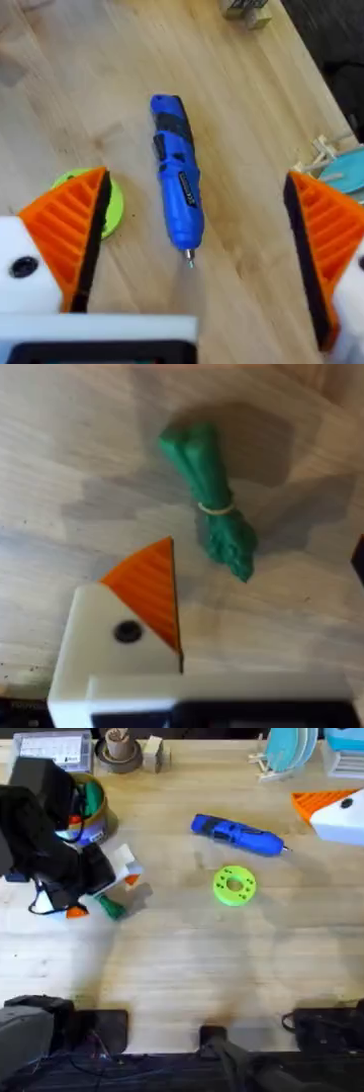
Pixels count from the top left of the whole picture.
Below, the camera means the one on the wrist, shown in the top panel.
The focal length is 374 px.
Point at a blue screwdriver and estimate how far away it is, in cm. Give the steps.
Position in the image: (173, 167)
Endpoints: (168, 94), (189, 250)
Span in the image = √((189 - 168)² + (250 - 94)²) = 157 px
True span ≈ 20.5 cm
Distance = focal length × true span / span in the image = 374 × 20.5 / 157 = 48.8 cm
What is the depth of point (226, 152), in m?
0.55
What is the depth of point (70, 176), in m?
0.45
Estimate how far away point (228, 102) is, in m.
0.57
